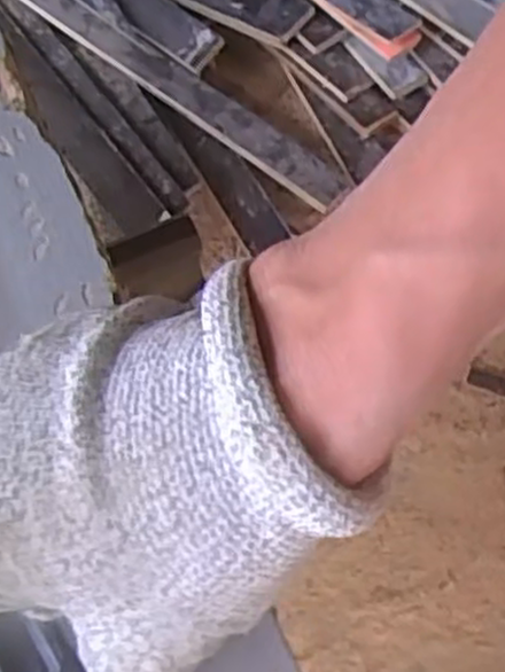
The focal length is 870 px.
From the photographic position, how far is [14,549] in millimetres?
207

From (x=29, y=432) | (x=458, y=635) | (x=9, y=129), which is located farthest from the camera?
(x=458, y=635)

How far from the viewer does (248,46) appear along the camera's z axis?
4.353ft

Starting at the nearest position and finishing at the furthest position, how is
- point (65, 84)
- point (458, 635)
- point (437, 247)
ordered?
point (437, 247), point (458, 635), point (65, 84)

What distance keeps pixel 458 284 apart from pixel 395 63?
109.3 cm

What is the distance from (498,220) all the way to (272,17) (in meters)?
1.13

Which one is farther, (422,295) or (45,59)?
(45,59)

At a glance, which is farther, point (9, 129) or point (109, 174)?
point (109, 174)

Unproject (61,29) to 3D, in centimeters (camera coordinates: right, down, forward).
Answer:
(-27.5, -44.3, 123.7)

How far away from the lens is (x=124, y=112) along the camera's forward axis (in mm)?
1194

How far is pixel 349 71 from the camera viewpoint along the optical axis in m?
1.23

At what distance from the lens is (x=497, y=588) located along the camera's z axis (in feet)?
3.51

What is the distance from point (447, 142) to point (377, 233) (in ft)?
0.08

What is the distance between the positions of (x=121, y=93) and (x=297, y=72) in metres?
0.26

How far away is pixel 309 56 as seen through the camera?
1.23m

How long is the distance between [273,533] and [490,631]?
3.124 ft

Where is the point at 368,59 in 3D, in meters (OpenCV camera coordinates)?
(0.165, -0.393, 1.213)

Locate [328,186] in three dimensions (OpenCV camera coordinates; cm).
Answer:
(10.3, -20.2, 116.6)

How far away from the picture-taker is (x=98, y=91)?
119.8 cm

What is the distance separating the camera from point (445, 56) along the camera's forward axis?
121.8 cm

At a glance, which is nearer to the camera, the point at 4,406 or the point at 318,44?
the point at 4,406

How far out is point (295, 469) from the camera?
0.19 m

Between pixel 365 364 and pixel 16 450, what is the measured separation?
0.288ft
